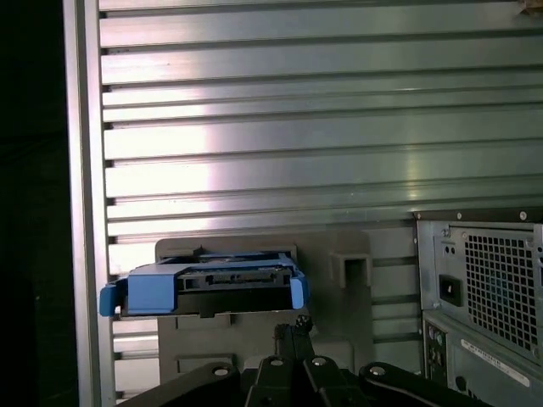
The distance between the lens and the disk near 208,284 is 19.3cm.
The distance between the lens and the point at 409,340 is 34.8cm.
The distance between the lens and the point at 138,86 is 35.1cm.
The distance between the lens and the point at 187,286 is 19.3cm.
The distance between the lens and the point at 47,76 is 114.7cm.
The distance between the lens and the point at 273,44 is 35.5cm.
